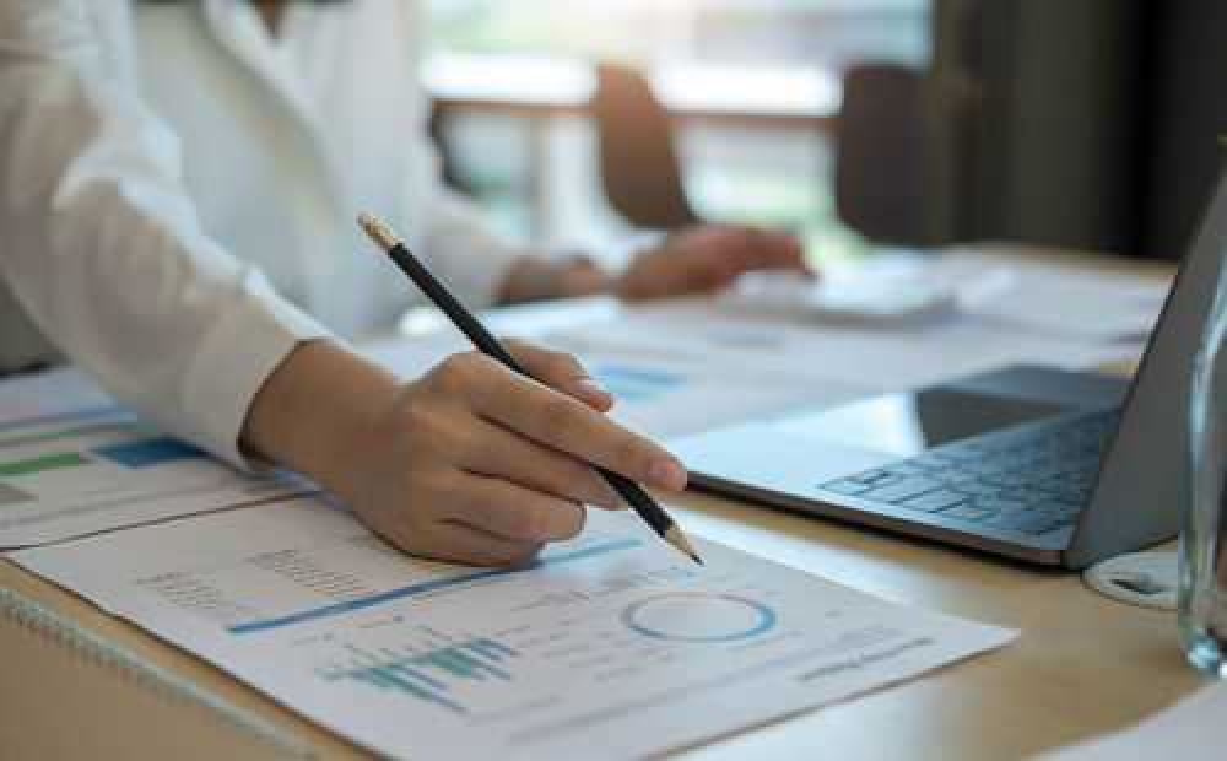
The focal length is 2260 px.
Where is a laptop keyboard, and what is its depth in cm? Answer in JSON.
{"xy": [997, 477], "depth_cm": 93.2}
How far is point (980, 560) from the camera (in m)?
0.861
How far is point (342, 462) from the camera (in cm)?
89.8
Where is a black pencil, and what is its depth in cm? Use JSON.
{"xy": [511, 362], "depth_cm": 86.5}
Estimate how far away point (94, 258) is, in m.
1.045
